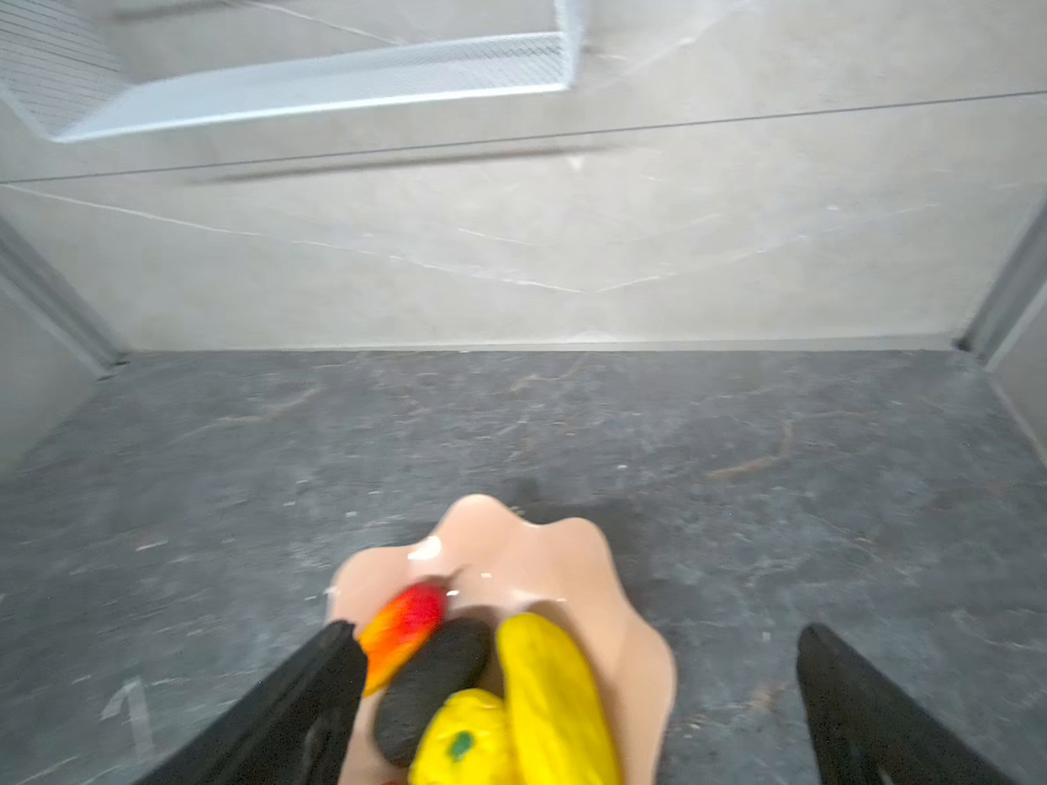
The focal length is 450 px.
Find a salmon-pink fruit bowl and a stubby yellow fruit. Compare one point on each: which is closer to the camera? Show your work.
Salmon-pink fruit bowl: at (511, 566), depth ≈ 35.5 cm
Stubby yellow fruit: at (564, 747), depth ≈ 25.8 cm
Compare the depths: 25.8 < 35.5
Closer to the camera: stubby yellow fruit
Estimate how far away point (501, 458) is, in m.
0.470
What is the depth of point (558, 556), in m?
0.347
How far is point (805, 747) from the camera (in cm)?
28.9
